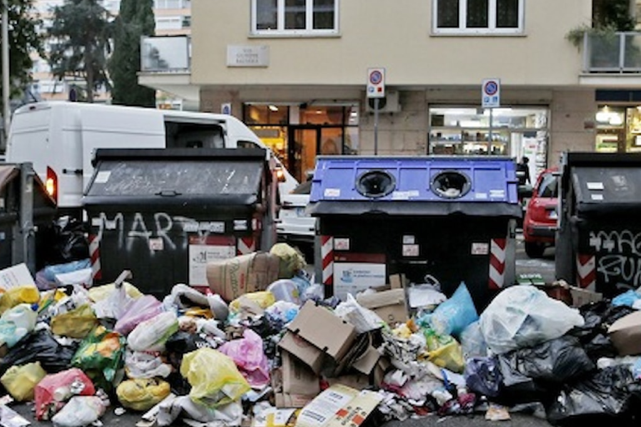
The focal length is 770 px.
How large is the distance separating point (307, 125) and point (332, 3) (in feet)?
10.2

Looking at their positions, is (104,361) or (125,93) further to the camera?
(125,93)

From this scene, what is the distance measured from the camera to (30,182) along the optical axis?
7922mm

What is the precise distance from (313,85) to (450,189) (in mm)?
12898

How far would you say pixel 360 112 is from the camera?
773 inches

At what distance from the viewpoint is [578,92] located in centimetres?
1890

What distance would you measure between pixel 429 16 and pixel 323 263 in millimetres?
13328

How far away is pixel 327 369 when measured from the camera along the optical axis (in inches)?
192

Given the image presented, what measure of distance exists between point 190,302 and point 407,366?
1.94 metres

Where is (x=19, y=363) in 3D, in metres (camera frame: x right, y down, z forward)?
(-1.99, 1.00, 5.14)

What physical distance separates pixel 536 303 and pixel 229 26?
15.6 metres

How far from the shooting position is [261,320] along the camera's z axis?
5443mm

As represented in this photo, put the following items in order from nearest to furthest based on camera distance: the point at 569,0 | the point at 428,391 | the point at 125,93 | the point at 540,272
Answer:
the point at 428,391 → the point at 540,272 → the point at 569,0 → the point at 125,93

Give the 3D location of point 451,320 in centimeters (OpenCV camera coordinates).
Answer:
(96, 78, 563)

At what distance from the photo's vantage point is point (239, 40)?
62.9ft

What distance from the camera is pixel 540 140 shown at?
19.2 m

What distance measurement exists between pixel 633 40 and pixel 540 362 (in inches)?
600

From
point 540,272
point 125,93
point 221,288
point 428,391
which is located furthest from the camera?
point 125,93

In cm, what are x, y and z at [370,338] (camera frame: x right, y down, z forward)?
(32, 80, 496)

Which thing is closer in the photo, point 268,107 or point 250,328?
point 250,328

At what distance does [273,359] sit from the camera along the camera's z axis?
511 cm

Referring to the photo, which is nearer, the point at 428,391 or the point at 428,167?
the point at 428,391

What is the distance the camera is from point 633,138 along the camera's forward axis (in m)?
19.1
